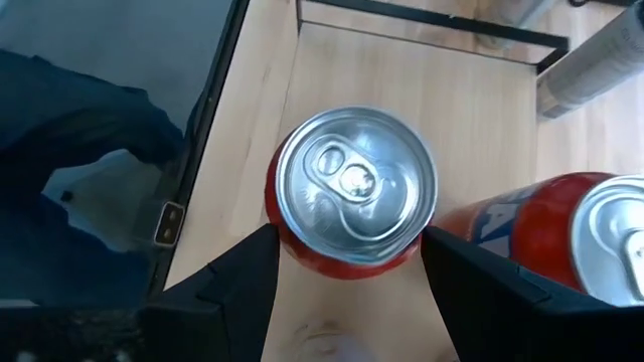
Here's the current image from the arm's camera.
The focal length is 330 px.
The tall silver can @ column 605, row 61 lies ahead of the gripper tips, along the gripper axis, by 24cm.
Getting the TCP in line with the tall silver can @ column 605, row 61 takes 25cm to the right and 5cm up.
